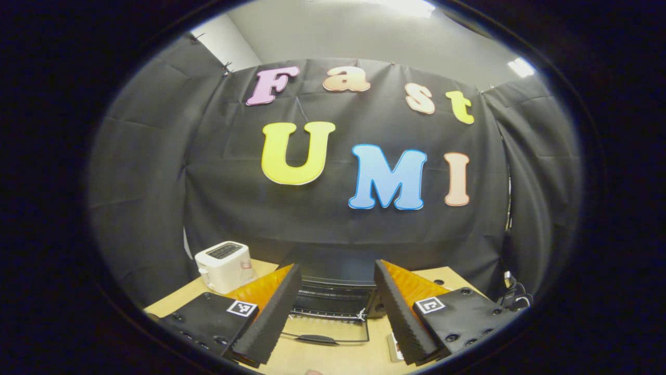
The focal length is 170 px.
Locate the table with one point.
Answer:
(333, 359)

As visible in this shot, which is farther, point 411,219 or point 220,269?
point 411,219

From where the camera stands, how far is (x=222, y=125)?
2.311 feet

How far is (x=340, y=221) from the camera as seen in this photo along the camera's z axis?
0.72 meters

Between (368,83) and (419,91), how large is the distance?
0.963 feet

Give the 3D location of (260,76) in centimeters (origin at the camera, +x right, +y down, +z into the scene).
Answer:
(-44.9, -79.8, 70.7)

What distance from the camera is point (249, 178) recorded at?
0.70 metres

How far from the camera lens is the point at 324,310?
0.40m

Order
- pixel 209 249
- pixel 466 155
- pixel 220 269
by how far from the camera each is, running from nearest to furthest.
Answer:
1. pixel 220 269
2. pixel 209 249
3. pixel 466 155

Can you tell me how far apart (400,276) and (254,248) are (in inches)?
32.33

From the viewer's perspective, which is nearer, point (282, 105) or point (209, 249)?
point (209, 249)

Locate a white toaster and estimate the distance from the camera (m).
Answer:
(224, 259), 0.424 m

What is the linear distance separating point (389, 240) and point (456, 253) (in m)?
0.46

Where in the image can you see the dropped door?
(325,333)

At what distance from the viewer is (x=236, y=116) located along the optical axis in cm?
70.7

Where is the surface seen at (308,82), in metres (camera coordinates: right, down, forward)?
(-0.139, -0.671, 0.710)

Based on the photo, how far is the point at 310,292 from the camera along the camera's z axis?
455mm

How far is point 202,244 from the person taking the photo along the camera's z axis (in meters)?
0.74

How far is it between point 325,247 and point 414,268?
0.48 m

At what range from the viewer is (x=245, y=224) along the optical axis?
0.72m
